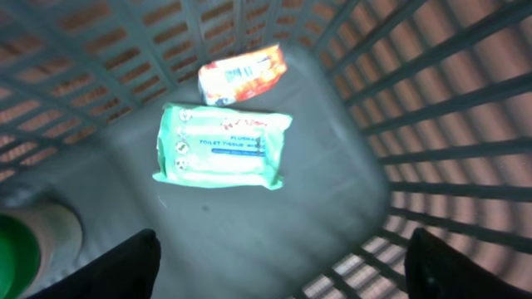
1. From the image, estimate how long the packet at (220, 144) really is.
Around 0.118 m
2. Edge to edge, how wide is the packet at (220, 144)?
Around 0.075 m
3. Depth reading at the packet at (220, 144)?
Around 0.252 m
